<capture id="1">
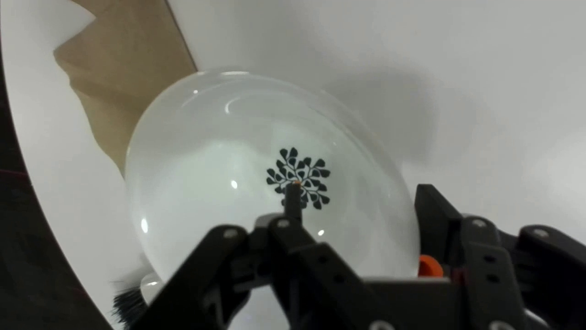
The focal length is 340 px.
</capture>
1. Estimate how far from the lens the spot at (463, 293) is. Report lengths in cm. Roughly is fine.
9 cm
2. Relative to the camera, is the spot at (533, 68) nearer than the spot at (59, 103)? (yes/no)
yes
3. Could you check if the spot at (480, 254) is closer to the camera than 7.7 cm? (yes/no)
no
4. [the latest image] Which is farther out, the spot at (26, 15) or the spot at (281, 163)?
the spot at (26, 15)
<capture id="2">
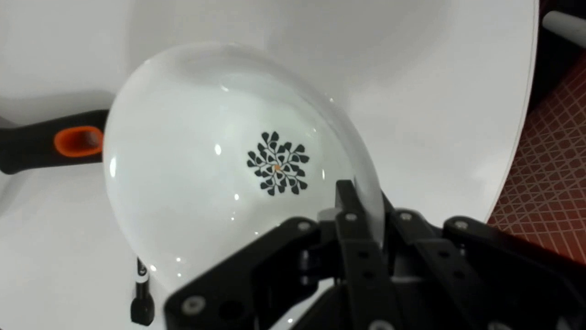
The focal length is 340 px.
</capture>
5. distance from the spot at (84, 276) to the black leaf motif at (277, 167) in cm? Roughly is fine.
23 cm
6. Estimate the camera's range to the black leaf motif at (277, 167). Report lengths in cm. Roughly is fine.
20 cm
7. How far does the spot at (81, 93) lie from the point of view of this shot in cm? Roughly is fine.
24 cm
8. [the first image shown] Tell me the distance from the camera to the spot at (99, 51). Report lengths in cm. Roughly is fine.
21 cm
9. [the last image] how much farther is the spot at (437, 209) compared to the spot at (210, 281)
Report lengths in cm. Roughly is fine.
16 cm
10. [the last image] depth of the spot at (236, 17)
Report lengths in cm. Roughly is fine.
20 cm
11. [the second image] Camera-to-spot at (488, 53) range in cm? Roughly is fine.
20 cm
